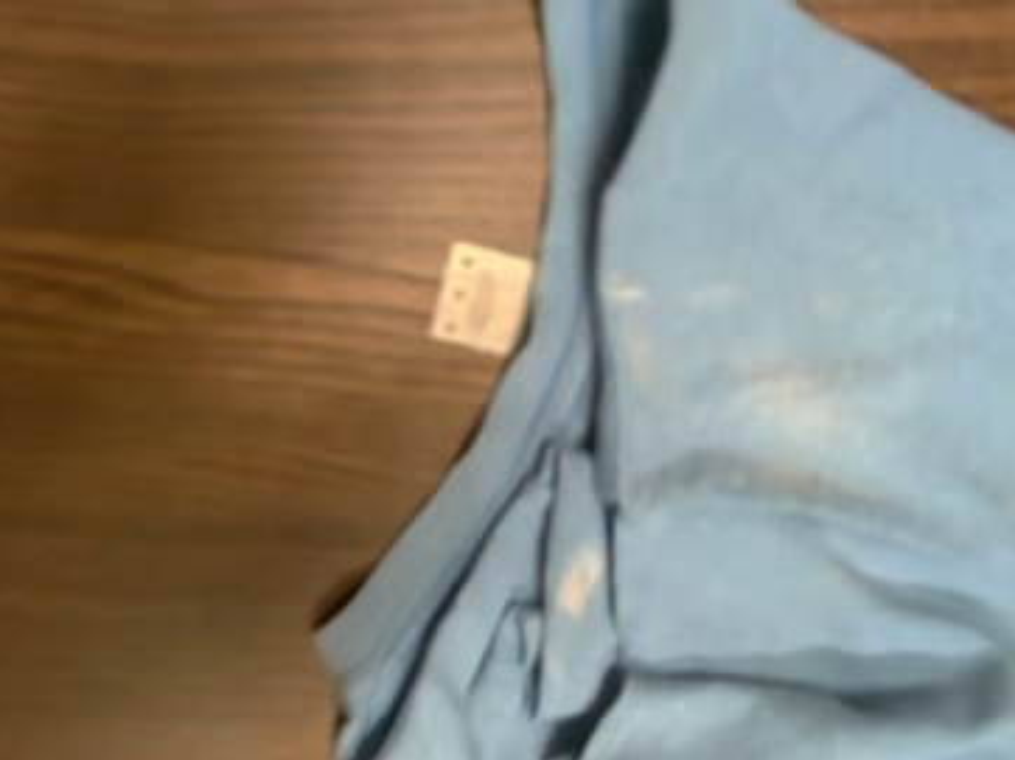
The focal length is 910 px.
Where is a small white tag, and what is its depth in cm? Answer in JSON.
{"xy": [486, 293], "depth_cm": 24.5}
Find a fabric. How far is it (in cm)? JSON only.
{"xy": [797, 570], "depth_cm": 28.5}
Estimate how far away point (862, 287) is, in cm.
26.1
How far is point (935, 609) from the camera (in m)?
0.298
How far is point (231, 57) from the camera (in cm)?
21.8
